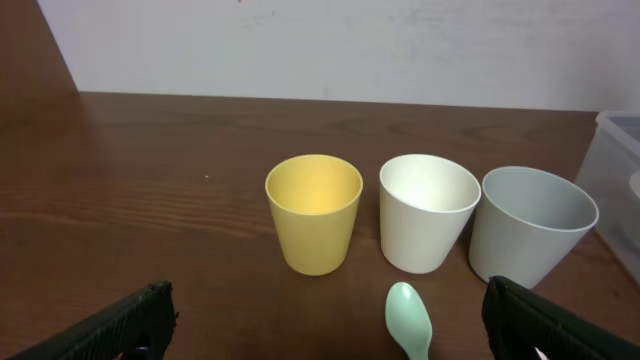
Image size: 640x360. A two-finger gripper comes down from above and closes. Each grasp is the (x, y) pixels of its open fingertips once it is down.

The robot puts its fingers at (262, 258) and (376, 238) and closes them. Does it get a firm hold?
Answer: No

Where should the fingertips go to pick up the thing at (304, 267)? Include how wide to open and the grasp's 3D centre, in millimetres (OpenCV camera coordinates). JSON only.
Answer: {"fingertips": [[254, 236], [373, 234]], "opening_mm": 90, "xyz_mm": [-6, 42, 245]}

